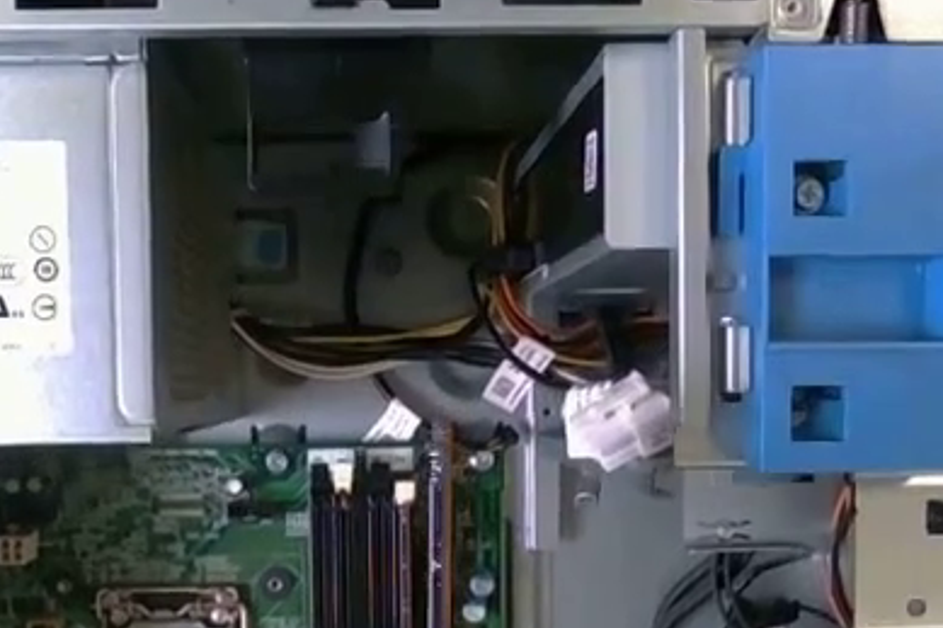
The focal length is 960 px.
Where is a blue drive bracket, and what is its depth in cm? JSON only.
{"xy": [837, 253], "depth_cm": 18.2}
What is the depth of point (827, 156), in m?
0.182
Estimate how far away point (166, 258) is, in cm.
20.8
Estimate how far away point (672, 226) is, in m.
0.190
